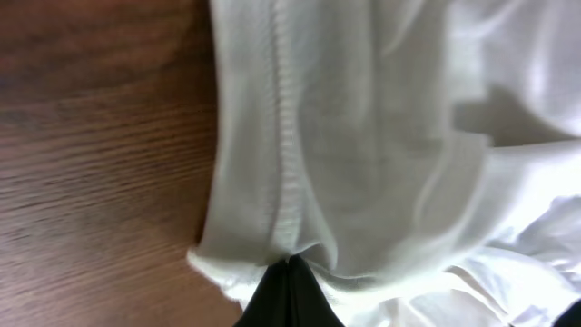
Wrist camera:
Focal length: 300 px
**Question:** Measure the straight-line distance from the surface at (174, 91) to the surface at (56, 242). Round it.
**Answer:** 6cm

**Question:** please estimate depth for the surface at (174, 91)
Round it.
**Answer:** 8cm

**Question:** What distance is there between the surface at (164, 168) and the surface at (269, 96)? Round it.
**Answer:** 4cm

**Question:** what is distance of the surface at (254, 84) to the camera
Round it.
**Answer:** 9cm

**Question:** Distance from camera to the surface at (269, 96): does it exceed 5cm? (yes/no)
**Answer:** yes

